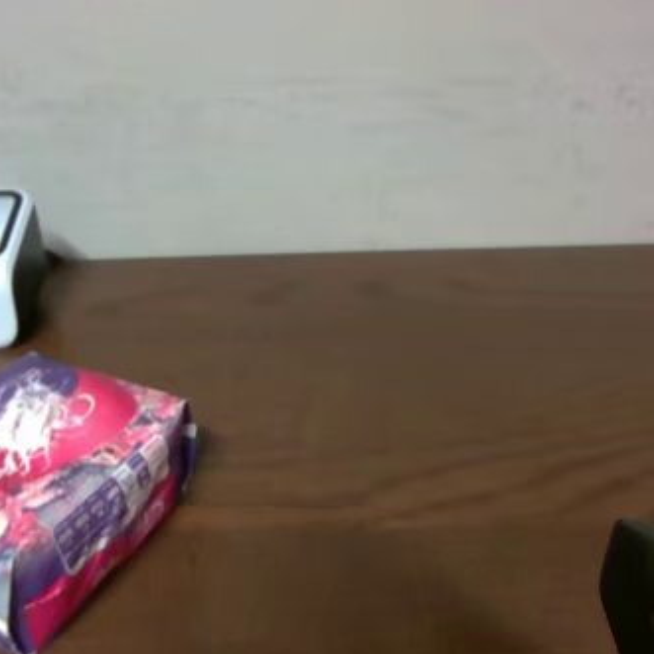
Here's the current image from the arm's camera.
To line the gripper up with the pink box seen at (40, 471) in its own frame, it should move 10.1 cm to the left and 9.2 cm down.
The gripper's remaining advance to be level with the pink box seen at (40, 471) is 16.1 cm.
